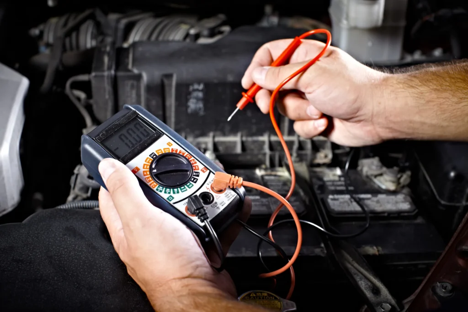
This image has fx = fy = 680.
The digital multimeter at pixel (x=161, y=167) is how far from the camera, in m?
Estimated at 0.667 m.
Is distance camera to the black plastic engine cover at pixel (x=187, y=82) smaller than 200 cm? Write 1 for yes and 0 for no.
1
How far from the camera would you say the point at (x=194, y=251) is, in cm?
I'd say 60.3 cm.
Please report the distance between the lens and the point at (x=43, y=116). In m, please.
Around 0.879 m.
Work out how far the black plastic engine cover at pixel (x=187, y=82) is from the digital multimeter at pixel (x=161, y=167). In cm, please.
I'd say 25.3 cm.
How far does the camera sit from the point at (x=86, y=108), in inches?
Close to 37.1 in.
